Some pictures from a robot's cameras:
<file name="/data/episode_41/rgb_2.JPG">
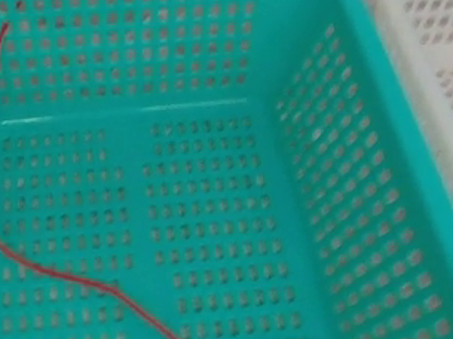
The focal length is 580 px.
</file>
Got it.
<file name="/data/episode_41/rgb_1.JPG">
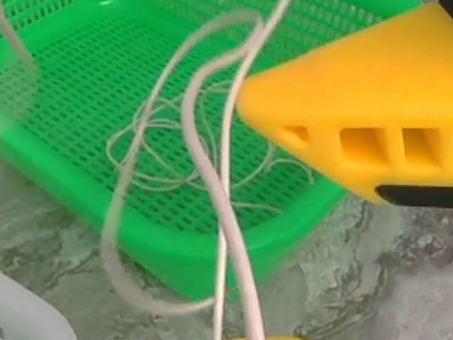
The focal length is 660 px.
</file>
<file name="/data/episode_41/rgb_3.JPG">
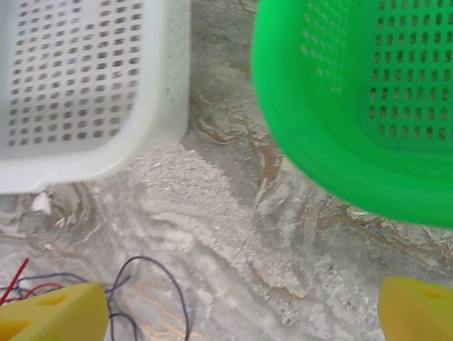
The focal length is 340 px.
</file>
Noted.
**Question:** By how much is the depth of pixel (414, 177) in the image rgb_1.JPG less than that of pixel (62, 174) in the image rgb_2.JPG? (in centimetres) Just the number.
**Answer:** 23.0

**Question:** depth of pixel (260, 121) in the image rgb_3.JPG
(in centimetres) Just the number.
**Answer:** 23.7

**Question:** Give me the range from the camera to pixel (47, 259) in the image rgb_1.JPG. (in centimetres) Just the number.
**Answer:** 40.9

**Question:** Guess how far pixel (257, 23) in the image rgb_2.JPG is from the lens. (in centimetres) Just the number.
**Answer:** 36.5

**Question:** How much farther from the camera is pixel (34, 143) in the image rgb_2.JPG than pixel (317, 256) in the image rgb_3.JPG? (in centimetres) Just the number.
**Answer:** 16.1

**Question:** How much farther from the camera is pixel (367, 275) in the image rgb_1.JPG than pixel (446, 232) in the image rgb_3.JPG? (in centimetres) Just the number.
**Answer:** 20.7

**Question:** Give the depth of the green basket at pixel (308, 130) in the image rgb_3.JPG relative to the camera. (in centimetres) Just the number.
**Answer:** 12.9

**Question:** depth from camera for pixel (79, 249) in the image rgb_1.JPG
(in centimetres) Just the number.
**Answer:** 41.4

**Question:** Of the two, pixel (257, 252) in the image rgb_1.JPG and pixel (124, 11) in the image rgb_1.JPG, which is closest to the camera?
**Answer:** pixel (257, 252) in the image rgb_1.JPG

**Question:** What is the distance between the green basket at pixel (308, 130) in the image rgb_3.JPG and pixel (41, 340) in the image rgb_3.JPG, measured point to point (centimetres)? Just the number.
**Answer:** 10.2

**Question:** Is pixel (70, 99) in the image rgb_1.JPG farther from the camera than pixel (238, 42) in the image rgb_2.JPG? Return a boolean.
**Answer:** True

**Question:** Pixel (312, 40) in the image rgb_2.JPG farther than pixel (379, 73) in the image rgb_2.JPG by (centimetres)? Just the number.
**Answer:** 4.9

